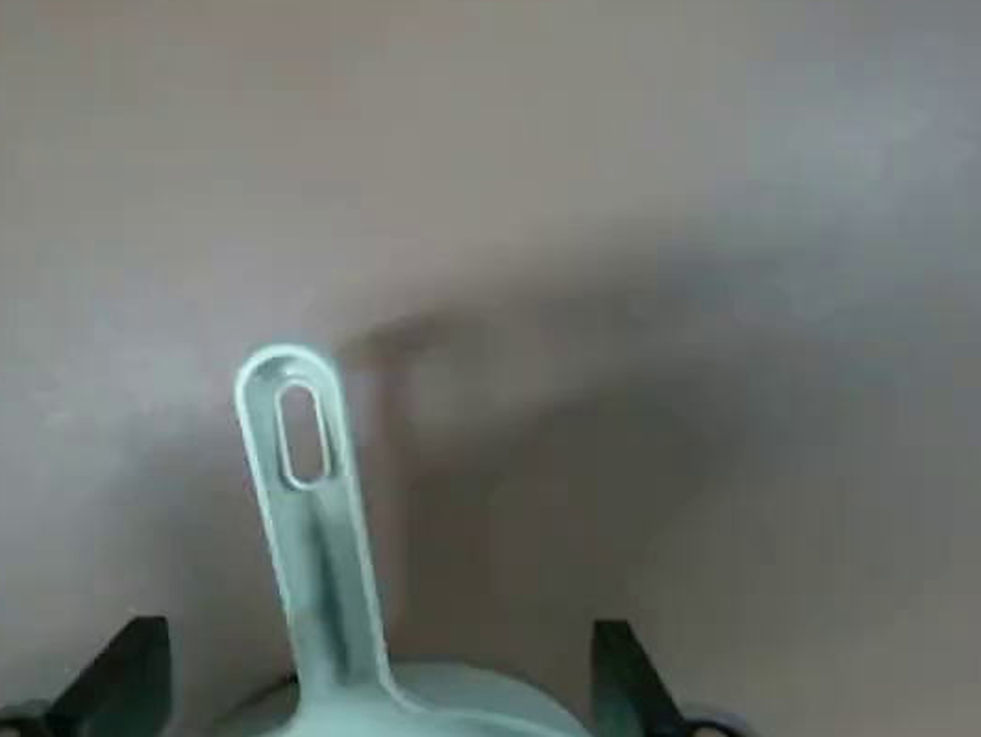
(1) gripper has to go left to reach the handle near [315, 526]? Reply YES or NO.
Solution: YES
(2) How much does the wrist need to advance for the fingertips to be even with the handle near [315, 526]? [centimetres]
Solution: ~7.2 centimetres
